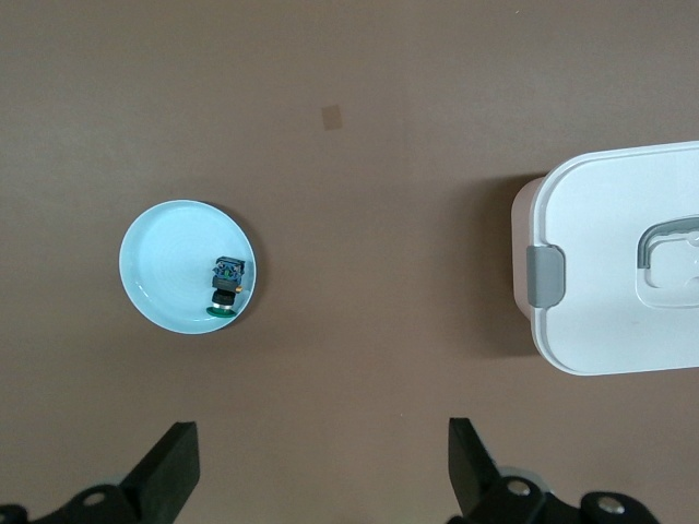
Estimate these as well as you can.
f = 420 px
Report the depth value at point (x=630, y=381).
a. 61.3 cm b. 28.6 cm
a
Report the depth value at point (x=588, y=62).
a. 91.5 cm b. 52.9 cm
b
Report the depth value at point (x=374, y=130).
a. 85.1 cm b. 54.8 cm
b
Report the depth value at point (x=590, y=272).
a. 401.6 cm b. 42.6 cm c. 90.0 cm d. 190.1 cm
b
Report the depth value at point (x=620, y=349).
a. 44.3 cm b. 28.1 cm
a
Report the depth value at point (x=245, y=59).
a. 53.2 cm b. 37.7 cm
a
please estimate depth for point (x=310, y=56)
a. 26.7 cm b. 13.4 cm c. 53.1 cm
c
